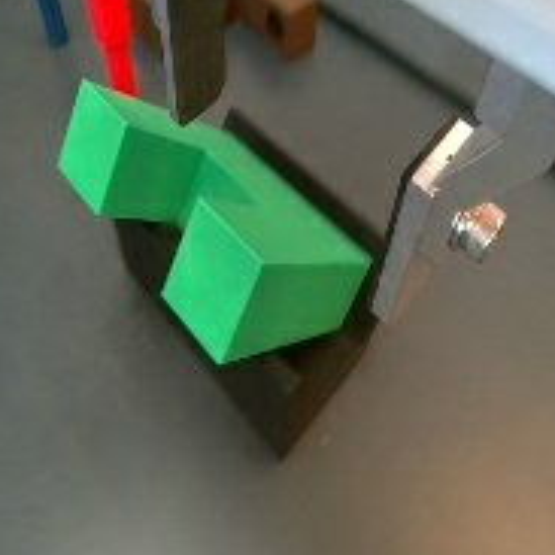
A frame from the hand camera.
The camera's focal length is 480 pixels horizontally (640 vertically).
[request] what is distance between the spot at (241, 450) and the spot at (204, 159)
Answer in centimetres. Format: JSON
[reply] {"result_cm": 10.0}
[request] What is the distance between the camera and the spot at (401, 210) (centimetres)? Format: JSON
[reply] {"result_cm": 11.0}
[request] Can you tell how far the spot at (207, 362) is from the camera (centimetres)? Format: JSON
[reply] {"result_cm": 22.6}
[request] How much further from the lens than the spot at (468, 156) is the spot at (22, 289) (centimetres)? Format: JSON
[reply] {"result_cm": 14.9}
